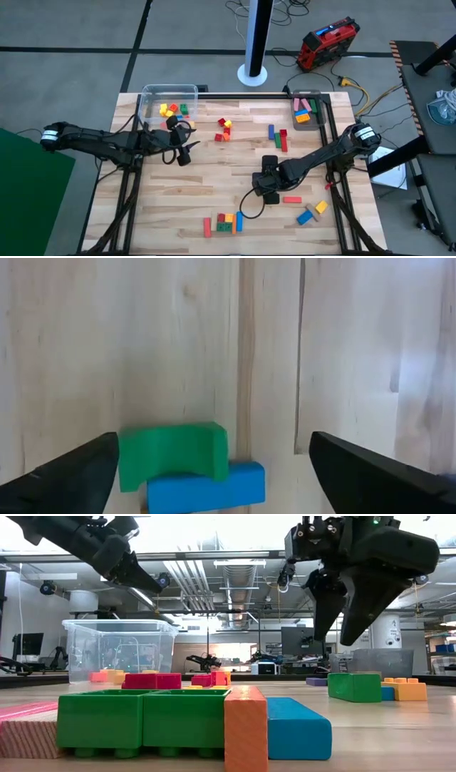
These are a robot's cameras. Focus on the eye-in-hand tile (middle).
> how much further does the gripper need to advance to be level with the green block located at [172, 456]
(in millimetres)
48 mm forward.
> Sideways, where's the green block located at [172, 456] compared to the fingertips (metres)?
Probably 0.025 m to the left.
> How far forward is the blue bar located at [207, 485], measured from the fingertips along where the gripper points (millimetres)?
About 41 mm, forward only.
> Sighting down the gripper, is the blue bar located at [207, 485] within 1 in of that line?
no
